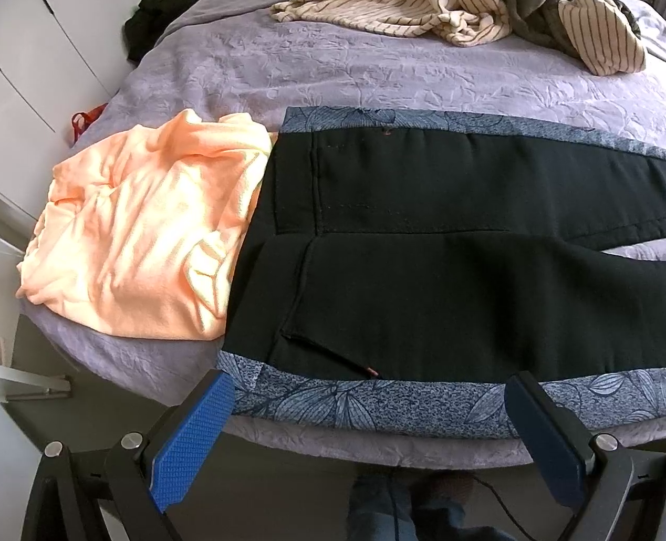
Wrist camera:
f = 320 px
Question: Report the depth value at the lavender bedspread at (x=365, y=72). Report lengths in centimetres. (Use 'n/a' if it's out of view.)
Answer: About 42.1 centimeters

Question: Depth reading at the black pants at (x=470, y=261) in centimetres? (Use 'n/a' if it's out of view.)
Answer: About 26.3 centimeters

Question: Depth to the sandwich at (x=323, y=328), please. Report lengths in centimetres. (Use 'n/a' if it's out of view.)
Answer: n/a

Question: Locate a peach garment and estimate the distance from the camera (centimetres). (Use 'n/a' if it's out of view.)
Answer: (x=144, y=235), 34.4 centimeters

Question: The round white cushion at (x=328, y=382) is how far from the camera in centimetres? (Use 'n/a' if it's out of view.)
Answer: n/a

